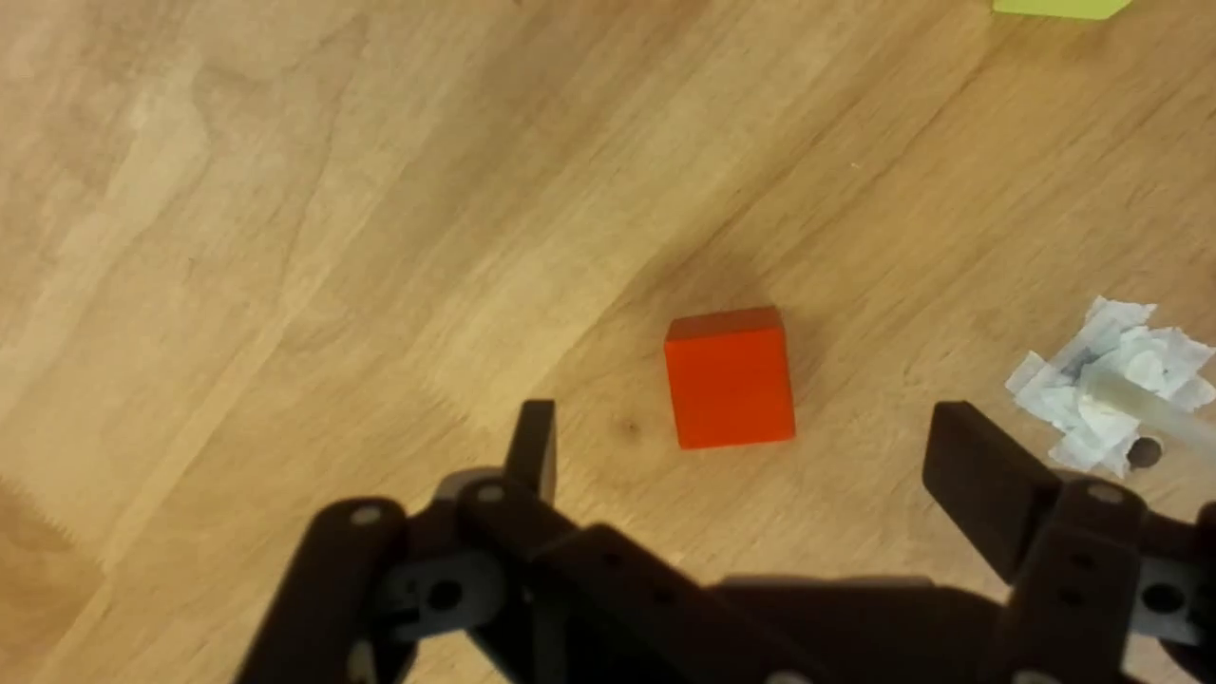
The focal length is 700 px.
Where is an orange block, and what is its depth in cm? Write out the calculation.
Pixel: (731, 389)
Edge pixels: (670, 386), (788, 371)
Size in pixels = √((788 - 670)² + (386 - 371)²) = 119 px
Actual size ≈ 3.2 cm
Distance = focal length × actual size / size in pixels = 700 × 3.2 / 119 = 18.8 cm
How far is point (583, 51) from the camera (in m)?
0.20
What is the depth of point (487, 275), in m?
0.22
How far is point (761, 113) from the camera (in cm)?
19.8
